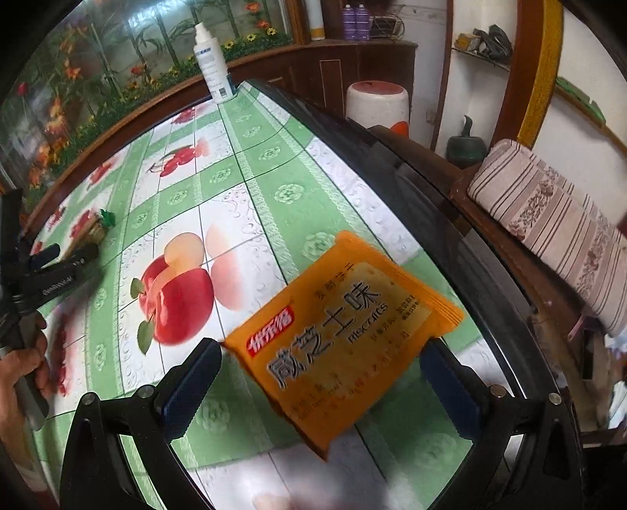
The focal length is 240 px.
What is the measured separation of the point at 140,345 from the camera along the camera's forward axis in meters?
0.127

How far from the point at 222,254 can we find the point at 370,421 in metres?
0.136

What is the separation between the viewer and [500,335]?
0.319 ft

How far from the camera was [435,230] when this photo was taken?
0.128 m

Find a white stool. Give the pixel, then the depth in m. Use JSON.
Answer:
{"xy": [376, 106], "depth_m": 0.790}

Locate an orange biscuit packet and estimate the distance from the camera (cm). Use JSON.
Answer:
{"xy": [337, 337], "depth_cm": 9.9}

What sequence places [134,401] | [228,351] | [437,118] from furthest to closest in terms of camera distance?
[437,118] > [228,351] > [134,401]

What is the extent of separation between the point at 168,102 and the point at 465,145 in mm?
1354

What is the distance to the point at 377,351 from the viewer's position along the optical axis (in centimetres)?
9.5

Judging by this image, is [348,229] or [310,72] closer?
[348,229]

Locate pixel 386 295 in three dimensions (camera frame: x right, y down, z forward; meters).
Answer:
(0.030, 0.012, 0.106)

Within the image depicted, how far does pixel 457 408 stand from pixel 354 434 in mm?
52

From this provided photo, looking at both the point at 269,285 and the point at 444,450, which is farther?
the point at 269,285

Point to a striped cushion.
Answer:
(549, 220)

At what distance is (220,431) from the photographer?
0.099 m

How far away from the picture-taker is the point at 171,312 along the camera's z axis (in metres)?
0.137

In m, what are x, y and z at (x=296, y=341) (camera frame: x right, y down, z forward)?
(-0.010, 0.031, 0.100)

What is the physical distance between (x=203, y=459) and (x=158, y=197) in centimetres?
24.0

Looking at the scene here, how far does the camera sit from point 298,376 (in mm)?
93

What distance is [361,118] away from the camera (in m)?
0.868
